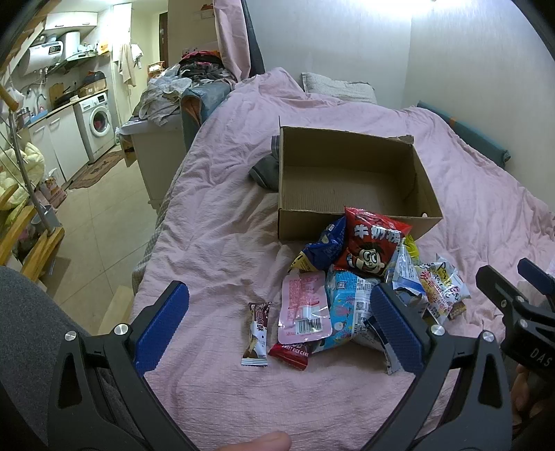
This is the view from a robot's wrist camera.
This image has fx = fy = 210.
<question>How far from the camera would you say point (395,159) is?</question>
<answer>402 mm</answer>
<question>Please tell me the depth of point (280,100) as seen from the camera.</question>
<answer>943 mm</answer>
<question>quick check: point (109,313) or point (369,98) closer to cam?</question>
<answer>point (109,313)</answer>
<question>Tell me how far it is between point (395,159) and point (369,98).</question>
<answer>1389 mm</answer>
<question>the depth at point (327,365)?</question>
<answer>192 mm</answer>
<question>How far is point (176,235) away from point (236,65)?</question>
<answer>1029 mm</answer>
